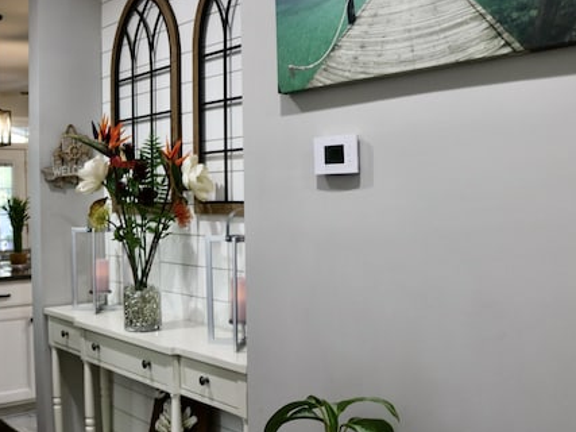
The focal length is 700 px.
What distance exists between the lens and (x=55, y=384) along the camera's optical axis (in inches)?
129

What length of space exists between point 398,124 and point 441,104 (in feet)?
0.39

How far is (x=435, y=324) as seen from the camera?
1.58 metres

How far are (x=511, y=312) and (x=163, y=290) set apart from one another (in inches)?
75.1

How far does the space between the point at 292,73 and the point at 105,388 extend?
217 centimetres

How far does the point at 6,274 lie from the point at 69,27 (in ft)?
5.84

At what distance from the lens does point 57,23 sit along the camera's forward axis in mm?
3343

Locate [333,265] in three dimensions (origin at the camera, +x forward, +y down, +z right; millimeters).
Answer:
(1790, 124, 115)

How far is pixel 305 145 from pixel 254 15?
418 mm

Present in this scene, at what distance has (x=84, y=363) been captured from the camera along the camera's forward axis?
10.1 ft

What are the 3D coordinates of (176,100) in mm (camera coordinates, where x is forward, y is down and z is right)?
(2903, -483, -469)

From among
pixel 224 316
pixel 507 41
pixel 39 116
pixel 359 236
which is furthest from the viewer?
pixel 39 116

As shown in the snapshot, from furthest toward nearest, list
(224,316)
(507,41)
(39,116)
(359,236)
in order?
(39,116) → (224,316) → (359,236) → (507,41)

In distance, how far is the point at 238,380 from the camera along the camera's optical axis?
2.19m

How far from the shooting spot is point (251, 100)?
6.50 ft

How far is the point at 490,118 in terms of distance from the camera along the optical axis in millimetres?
1468

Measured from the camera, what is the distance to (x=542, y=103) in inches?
54.7

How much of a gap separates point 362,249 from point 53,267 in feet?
6.98

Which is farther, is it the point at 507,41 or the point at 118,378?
the point at 118,378

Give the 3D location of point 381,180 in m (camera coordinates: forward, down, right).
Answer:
(1.67, -0.08, 0.22)

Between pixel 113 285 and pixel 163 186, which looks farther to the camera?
pixel 113 285

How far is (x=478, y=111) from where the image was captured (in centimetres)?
149
